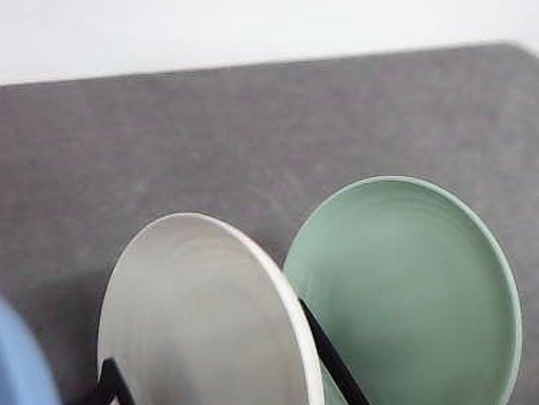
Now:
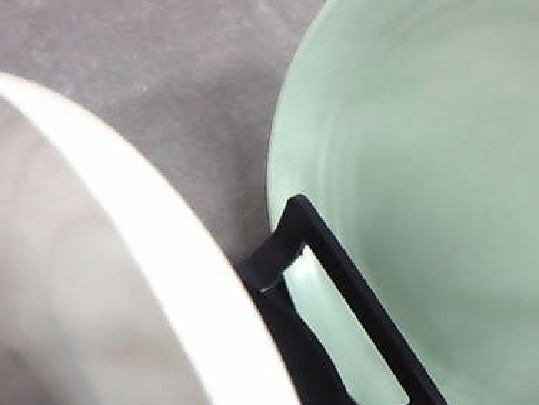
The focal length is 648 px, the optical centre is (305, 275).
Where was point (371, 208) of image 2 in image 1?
[335, 314]
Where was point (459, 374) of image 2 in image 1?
out of view
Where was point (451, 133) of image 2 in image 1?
[379, 273]
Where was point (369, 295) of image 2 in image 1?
[333, 351]
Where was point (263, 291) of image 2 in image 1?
hidden
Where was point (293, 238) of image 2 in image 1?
hidden
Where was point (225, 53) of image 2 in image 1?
[251, 228]
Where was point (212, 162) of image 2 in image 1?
hidden
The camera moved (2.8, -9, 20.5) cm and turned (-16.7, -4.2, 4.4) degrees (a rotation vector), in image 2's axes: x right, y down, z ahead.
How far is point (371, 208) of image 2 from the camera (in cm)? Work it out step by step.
In image 1: (335, 314)
Lens distortion: small
Corrected for the turn = (335, 314) rotated by (16.7, 4.2, -4.4) degrees = (380, 118)
Disparity in y = 118 - 208 = -90 px
Pixels from centre = 118 - 275 = -157 px
Depth = (focal length × move down - pixels from centre × move ahead) / disparity = (648 × (-9) - (-157) × 20.5) / (-90) = (-5832 - (-3218.5)) / (-90) = -2613.5 / (-90) = 29.0 cm
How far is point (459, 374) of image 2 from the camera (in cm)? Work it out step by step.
In image 1: out of view, so can't triangulate
Depth ≈ 27.3 cm
